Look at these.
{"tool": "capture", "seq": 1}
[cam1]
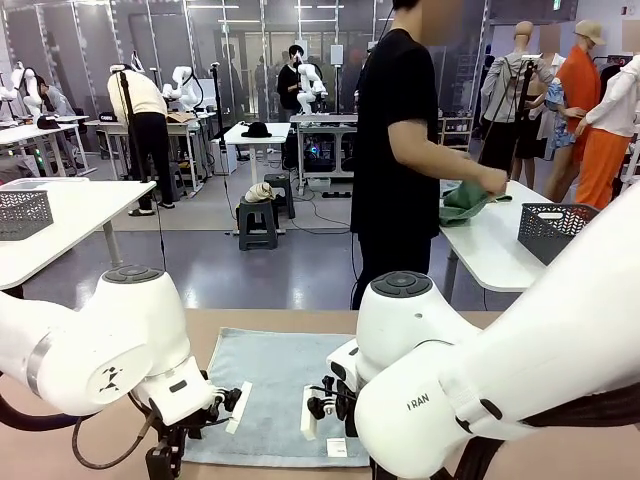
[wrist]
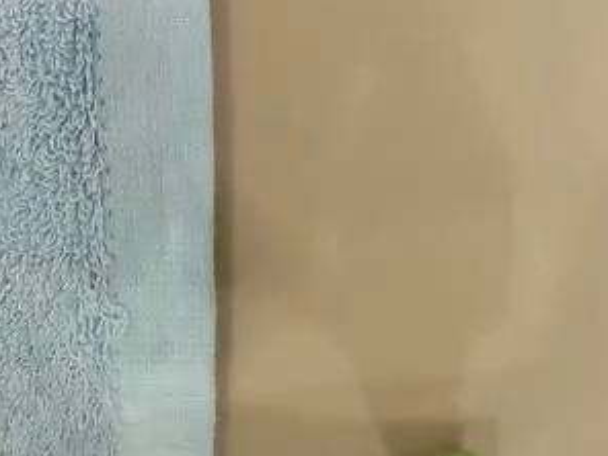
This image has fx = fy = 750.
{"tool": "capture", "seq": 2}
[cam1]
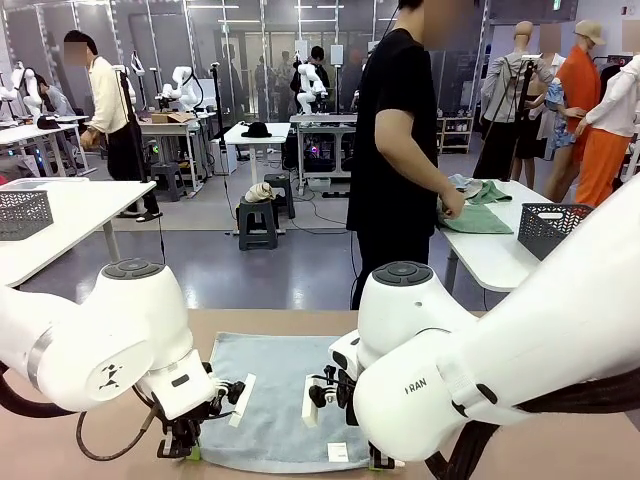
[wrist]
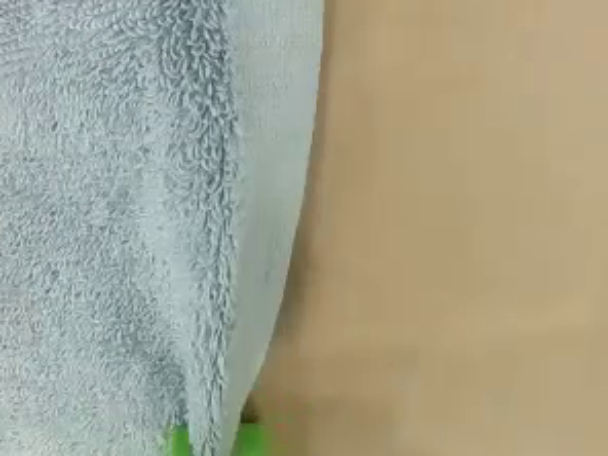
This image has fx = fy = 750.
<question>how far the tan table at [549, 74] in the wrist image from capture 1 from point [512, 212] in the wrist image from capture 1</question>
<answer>Approximately 2.5 cm.</answer>
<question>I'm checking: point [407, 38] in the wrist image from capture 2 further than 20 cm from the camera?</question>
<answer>Nope.</answer>
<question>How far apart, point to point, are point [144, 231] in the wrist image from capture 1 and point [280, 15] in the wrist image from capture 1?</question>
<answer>I get 4.3 cm.</answer>
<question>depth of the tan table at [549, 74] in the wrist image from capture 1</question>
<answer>The camera is 12.3 cm from the tan table at [549, 74] in the wrist image from capture 1.</answer>
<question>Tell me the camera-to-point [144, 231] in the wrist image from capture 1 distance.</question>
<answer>Approximately 12.4 cm.</answer>
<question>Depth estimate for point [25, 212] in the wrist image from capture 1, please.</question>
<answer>About 12.1 cm from the camera.</answer>
